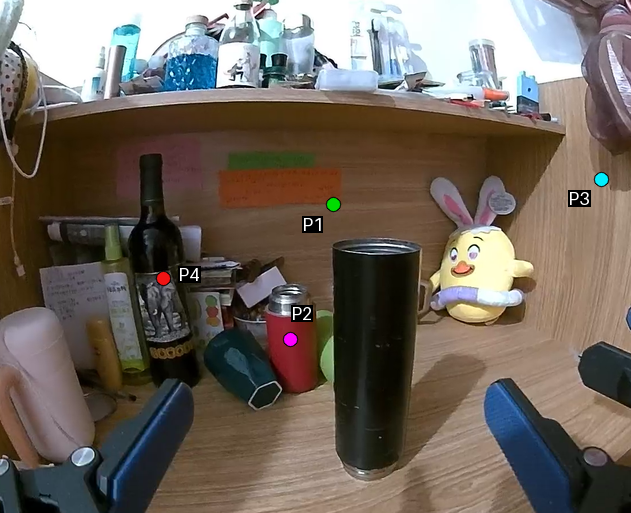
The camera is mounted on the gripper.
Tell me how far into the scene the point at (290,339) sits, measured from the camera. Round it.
The distance from the camera to the point at (290,339) comes out to 16 inches.
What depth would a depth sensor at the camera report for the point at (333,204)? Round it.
The point at (333,204) has a depth from the camera of 24 inches.
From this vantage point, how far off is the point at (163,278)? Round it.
The z-distance from the camera to the point at (163,278) is 15 inches.
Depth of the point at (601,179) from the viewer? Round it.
The camera is separated from the point at (601,179) by 15 inches.
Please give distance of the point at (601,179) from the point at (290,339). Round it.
distance from the point at (601,179) to the point at (290,339) is roughly 20 inches
